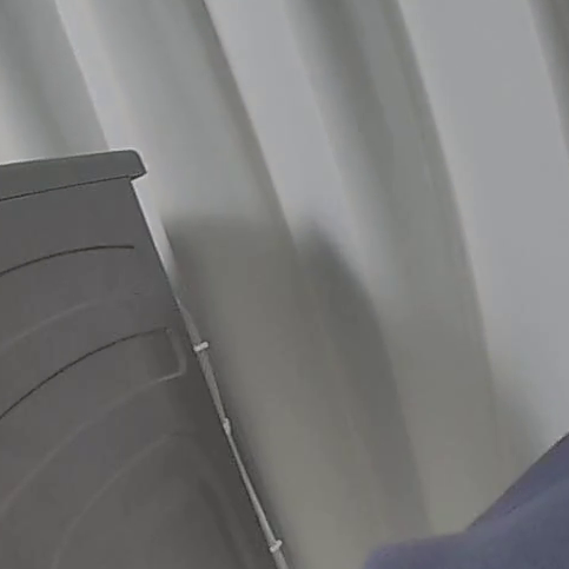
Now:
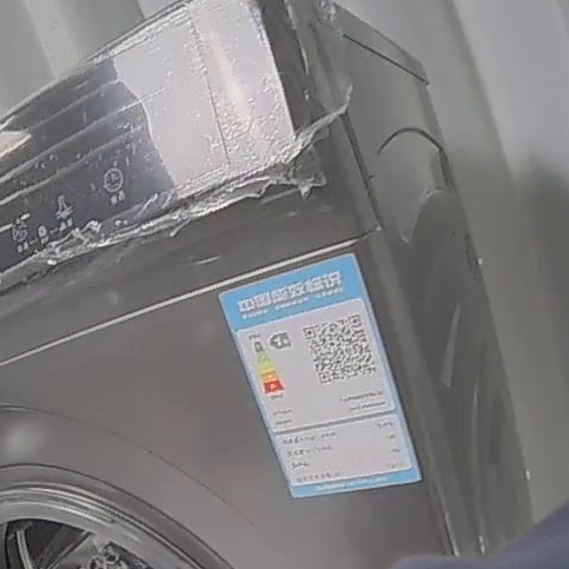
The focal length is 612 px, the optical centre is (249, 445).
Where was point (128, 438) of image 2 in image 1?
out of view
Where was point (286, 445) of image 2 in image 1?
out of view
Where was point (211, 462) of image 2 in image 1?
out of view
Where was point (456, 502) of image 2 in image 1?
out of view
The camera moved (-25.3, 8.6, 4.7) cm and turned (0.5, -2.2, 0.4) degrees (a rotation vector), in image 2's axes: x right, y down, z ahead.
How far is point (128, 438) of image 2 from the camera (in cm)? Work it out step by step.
Same point in image 1: out of view, so can't triangulate
Depth by eye ≈ 33.3 cm
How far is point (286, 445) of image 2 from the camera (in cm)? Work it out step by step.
Same point in image 1: out of view, so can't triangulate
Depth by eye ≈ 29.3 cm
